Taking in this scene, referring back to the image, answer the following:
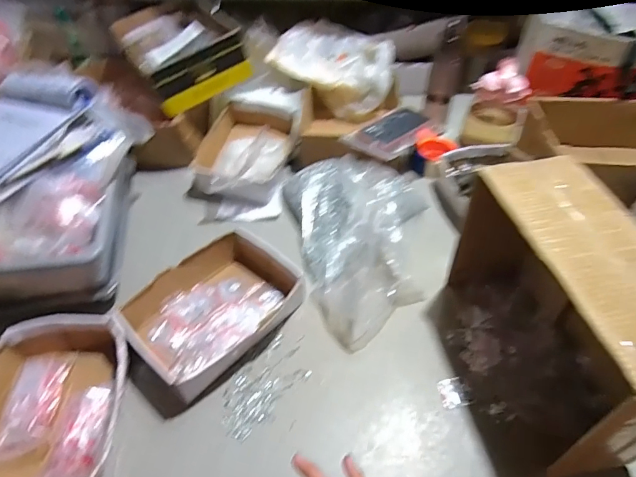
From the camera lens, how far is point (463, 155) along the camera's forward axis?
0.887 m

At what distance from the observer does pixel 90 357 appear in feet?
2.024

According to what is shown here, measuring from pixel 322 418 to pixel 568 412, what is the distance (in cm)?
30.9

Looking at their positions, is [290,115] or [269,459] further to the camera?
[290,115]

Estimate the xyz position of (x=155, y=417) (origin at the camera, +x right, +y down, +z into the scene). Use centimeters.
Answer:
(-21.7, 24.0, 56.6)

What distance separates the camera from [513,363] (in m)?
0.588

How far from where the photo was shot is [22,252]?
621 millimetres

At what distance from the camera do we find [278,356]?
628mm

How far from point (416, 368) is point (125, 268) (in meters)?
0.499

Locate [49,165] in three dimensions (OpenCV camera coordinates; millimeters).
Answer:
(-401, -109, 634)

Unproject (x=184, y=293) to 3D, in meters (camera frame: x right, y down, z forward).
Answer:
(-0.220, 0.091, 0.699)

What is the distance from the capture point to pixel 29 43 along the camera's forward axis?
0.987 meters

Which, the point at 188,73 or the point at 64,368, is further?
the point at 188,73

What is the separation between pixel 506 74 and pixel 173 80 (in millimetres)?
656

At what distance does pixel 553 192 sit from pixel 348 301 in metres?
0.344

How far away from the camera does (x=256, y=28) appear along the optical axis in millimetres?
1014

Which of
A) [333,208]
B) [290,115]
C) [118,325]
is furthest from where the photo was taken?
[290,115]

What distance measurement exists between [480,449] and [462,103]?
0.760 meters

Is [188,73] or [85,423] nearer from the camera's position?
[85,423]

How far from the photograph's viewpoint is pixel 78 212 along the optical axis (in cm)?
65.3

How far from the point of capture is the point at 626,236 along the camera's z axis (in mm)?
440

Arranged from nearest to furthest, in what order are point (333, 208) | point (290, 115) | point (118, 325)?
point (118, 325), point (333, 208), point (290, 115)

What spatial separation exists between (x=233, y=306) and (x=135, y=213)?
317 millimetres
